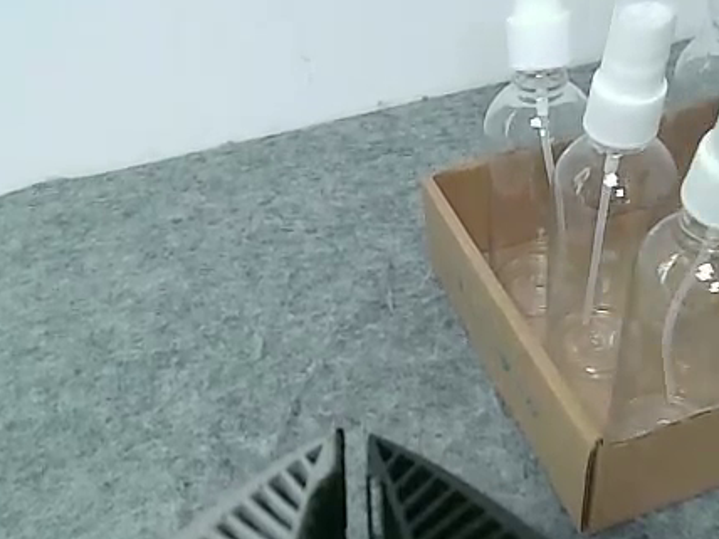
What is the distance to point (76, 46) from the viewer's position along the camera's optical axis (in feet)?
1.426

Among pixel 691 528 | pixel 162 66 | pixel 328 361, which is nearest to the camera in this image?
pixel 691 528

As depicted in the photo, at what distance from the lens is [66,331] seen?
34.1 cm

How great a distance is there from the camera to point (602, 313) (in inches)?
11.39

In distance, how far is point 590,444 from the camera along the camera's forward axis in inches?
7.88

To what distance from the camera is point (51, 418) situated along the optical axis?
0.305m

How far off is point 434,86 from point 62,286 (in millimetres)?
244

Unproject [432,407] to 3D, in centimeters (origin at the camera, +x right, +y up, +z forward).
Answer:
(2.7, -5.1, 27.8)

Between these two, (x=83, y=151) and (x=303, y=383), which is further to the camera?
(x=83, y=151)

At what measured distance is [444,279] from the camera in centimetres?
31.6

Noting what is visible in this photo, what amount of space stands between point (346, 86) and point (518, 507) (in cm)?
29.9

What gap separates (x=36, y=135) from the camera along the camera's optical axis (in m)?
0.457

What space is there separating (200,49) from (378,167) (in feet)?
0.427

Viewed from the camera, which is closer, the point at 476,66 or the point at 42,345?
the point at 42,345

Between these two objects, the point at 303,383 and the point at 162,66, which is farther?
the point at 162,66

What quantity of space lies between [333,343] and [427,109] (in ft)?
0.572

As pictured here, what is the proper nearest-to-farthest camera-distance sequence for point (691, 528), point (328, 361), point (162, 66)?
point (691, 528)
point (328, 361)
point (162, 66)

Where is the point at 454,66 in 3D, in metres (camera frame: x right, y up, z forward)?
(0.058, 0.124, 0.469)

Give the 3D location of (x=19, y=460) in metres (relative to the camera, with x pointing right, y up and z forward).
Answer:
(-0.126, -0.072, 0.292)

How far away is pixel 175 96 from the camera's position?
17.96 inches

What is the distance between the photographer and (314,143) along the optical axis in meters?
0.418

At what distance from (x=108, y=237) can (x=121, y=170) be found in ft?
0.187

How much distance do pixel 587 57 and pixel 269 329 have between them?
0.289 m
